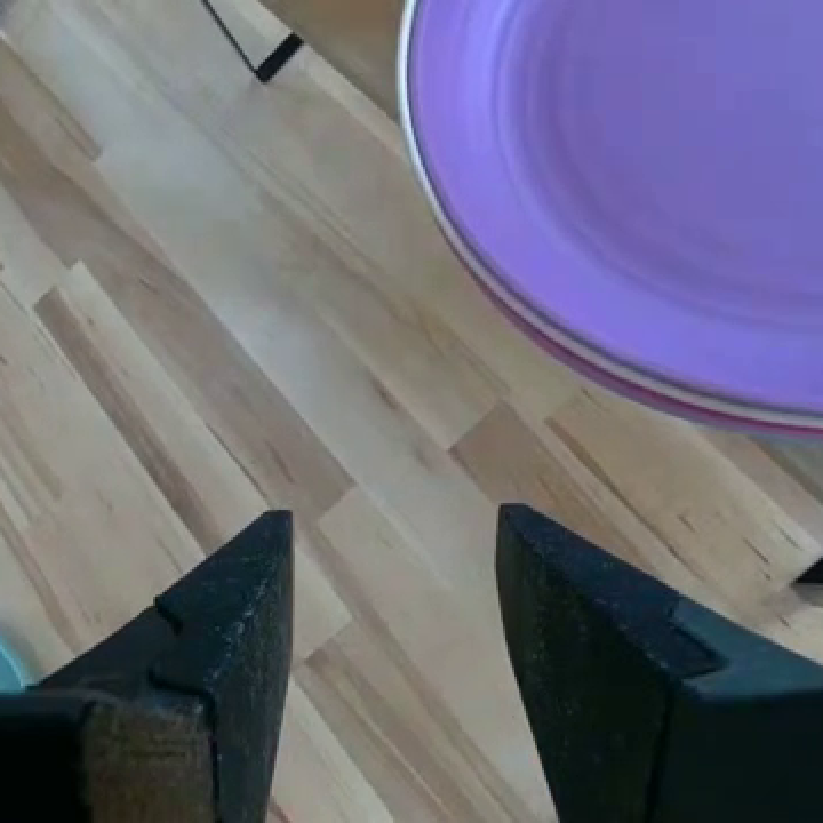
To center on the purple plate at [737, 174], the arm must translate right.
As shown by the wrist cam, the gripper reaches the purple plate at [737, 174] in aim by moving up.
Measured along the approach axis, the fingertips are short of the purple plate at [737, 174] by 3.6 in.
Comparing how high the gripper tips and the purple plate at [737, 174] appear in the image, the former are lower.
